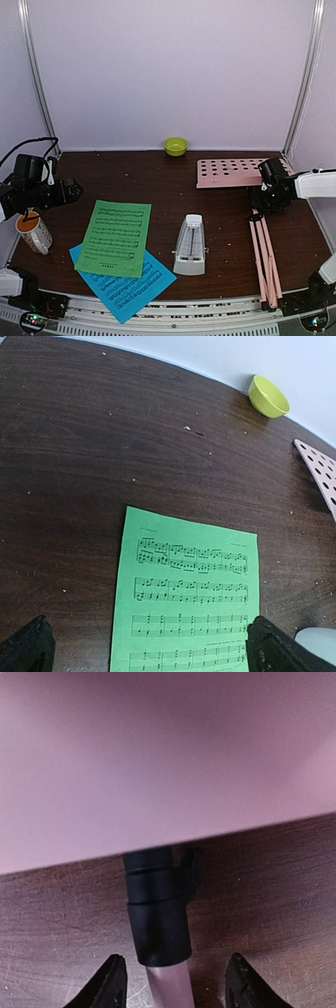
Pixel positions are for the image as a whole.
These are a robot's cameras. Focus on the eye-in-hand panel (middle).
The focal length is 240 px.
Q: Are my finger tips less than 330 mm off from the green sheet at 190,609?
A: yep
